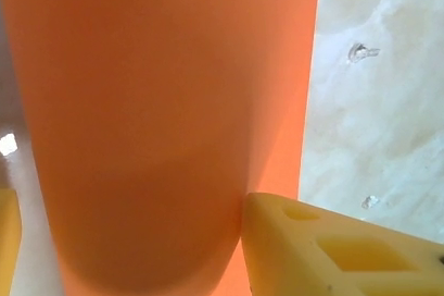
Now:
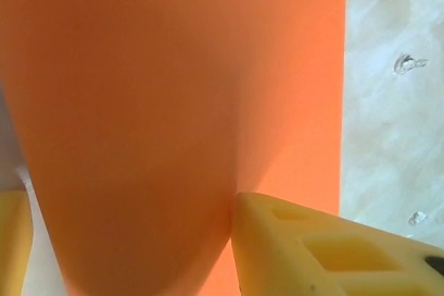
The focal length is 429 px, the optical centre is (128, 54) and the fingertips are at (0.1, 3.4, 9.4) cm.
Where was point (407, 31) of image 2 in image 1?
[361, 20]
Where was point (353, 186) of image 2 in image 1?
[309, 170]
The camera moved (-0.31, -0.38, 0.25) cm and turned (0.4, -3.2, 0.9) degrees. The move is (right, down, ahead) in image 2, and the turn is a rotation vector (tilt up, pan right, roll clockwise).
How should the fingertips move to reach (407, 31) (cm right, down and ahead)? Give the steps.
In image 1: (361, 20)
Lens distortion: small, but the parallax is too slight for a reliable depth
Estimated depth ≈ 12.2 cm
Right of the camera = (x - centre x) · depth / focal length = (407 - 128) · 12.2 / 429 = 7.9 cm
Down from the camera = (y - centre y) · depth / focal length = (31 - 54) · 12.2 / 429 = -0.7 cm
From the fingertips = (right, down, depth) - fingertips = (7.9, -0.7, 12.2) - (0.1, 3.4, 9.4) = (7.8, -4.1, 2.8) cm
Between the fingers? no
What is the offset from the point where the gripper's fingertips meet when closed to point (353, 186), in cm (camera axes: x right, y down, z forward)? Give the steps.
In image 1: (309, 170)
Lens distortion: small
With the camera's turn undone = (309, 170) rotated by (-0.4, 3.2, -0.9) degrees = (340, 173)
Shift in x = 340 - 353 = -13 px
Pixels from centre = 340 - 128 = 212 px
Depth = (focal length · move right - pixels from centre · move ahead) / shift = (429 · (-0.31) - 212 · 0.25) / (-13) = (-132.99 - 53) / (-13) = -185.99 / (-13) = 14.3 cm
Right of the camera = (x - centre x) · depth / focal length = (353 - 128) · 14.3 / 429 = 7.5 cm
Down from the camera = (y - centre y) · depth / focal length = (186 - 54) · 14.3 / 429 = 4.4 cm
From the fingertips = (right, down, depth) - fingertips = (7.5, 4.4, 14.3) - (0.1, 3.4, 9.4) = (7.4, 1.0, 4.9) cm
Between the fingers? no
